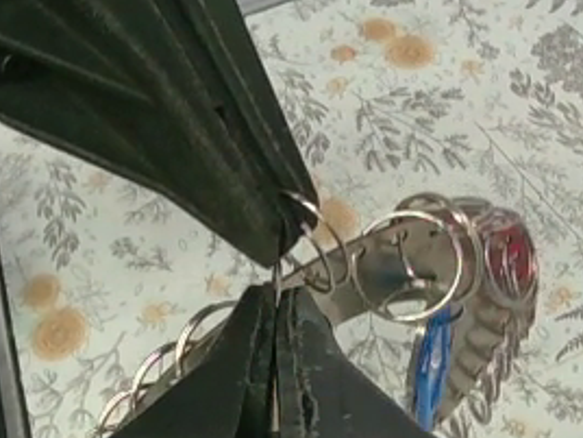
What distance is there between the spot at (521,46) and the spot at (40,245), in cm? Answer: 40.8 cm
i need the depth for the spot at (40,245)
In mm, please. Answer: About 629 mm from the camera.
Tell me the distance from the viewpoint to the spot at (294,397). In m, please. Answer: The camera is 0.096 m from the spot at (294,397).
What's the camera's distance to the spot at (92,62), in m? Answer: Looks like 0.160 m.
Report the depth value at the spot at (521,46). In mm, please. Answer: Approximately 687 mm.
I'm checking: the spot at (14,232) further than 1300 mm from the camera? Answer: No
